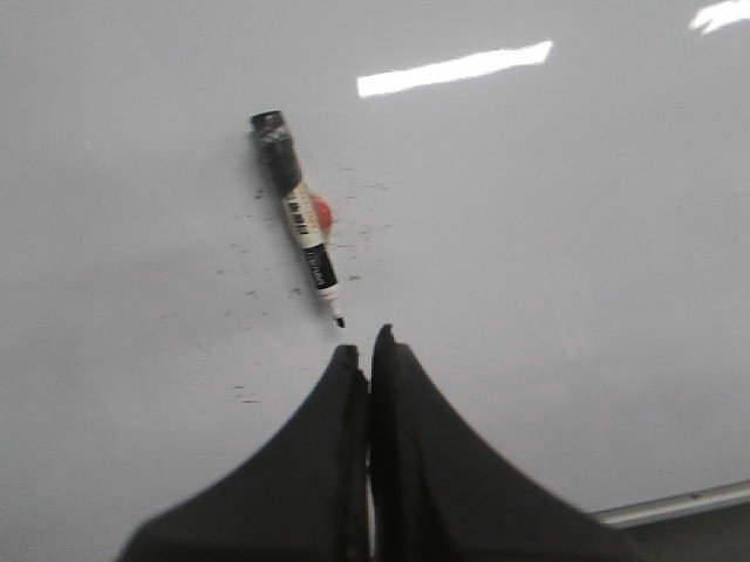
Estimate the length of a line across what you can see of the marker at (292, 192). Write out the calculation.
Actual size ≈ 13.7 cm
Endpoints: (265, 113), (337, 325)
Size in the image = √((337 − 265)² + (325 − 113)²) = 224 px
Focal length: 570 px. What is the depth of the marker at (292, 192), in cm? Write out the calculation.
Depth = focal length × actual size / size in the image = 570 × 13.7 / 224 = 34.9 cm
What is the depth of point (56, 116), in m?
0.34
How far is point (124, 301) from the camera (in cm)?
37.4
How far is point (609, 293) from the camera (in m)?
0.40
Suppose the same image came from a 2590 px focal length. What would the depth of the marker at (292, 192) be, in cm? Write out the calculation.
Depth = focal length × actual size / size in the image = 2590 × 13.7 / 224 = 158.4 cm
